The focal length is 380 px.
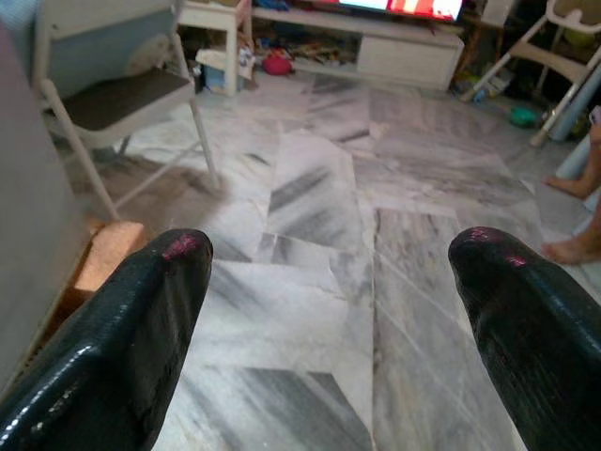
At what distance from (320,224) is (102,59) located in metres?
0.752

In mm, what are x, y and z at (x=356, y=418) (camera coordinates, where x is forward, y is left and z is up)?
(824, -120, -423)

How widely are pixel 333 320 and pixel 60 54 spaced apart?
0.843 metres

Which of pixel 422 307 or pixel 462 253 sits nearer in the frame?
pixel 462 253

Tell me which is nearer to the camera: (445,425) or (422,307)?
(445,425)

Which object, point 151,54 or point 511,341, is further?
point 151,54

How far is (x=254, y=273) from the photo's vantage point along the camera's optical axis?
108.1 centimetres

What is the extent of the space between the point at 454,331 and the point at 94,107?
41.31 inches

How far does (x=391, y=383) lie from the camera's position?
34.87 inches

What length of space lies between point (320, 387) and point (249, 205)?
0.650 meters

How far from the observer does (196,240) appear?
9.3cm

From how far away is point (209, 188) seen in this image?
1343 millimetres

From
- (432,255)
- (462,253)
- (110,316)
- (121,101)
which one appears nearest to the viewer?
(110,316)

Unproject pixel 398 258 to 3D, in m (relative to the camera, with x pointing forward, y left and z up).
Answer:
(1.186, -0.304, -0.114)

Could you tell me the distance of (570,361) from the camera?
61mm

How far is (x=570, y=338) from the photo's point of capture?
0.061 metres

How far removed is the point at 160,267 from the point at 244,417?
83.7 cm

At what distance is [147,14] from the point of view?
87.7 cm

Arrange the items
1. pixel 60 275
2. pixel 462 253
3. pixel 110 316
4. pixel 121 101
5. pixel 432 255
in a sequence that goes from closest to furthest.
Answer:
pixel 110 316 → pixel 462 253 → pixel 60 275 → pixel 121 101 → pixel 432 255

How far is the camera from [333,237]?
4.019 feet

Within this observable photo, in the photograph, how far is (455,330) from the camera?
1.015 metres

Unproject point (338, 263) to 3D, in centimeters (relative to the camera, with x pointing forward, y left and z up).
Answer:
(114.4, -11.3, -12.4)

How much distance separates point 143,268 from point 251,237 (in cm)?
112.0
